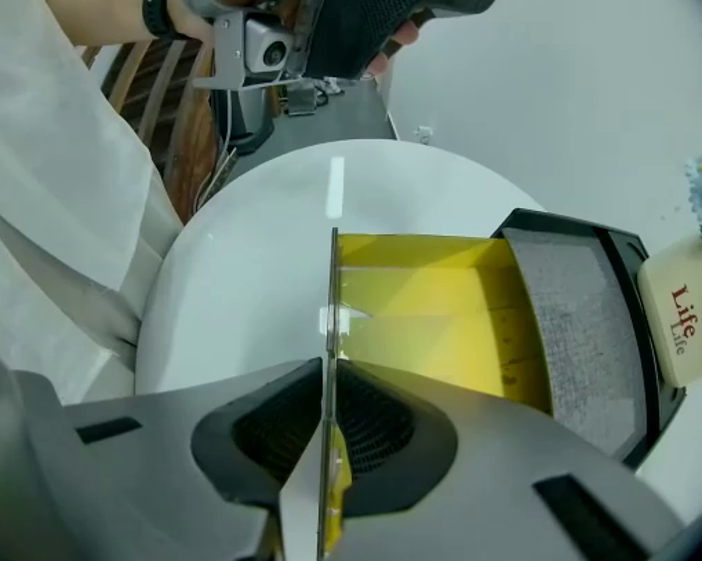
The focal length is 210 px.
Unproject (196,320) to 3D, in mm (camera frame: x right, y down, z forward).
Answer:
(-139, 39, 161)

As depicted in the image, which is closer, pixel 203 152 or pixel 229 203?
pixel 229 203

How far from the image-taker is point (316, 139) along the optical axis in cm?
150.3

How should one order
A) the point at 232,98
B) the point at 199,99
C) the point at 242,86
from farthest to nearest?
the point at 232,98 → the point at 199,99 → the point at 242,86

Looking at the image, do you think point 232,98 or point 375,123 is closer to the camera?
point 232,98

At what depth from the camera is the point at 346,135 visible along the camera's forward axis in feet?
5.092

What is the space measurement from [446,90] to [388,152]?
0.883 meters

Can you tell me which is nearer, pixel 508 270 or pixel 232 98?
pixel 508 270

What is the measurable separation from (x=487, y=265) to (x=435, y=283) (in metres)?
0.059

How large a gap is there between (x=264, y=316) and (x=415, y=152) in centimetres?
30.5

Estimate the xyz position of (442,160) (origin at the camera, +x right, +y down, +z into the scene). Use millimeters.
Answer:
(140, -177, 274)

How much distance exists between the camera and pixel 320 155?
0.261 metres

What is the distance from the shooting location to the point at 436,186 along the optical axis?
246 millimetres

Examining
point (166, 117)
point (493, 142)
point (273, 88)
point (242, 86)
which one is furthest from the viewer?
point (273, 88)

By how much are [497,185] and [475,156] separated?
0.475 m

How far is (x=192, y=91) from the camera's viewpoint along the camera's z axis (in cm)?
71.7

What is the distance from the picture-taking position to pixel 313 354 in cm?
15.7

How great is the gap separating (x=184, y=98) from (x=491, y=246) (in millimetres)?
1503

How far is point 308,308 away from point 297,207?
0.385ft

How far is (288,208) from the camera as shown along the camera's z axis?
21.7 cm

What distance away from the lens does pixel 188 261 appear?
18.3 cm

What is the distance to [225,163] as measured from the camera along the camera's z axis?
47.70 inches

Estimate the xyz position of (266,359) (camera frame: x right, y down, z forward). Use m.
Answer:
(-0.066, 0.064, 0.154)
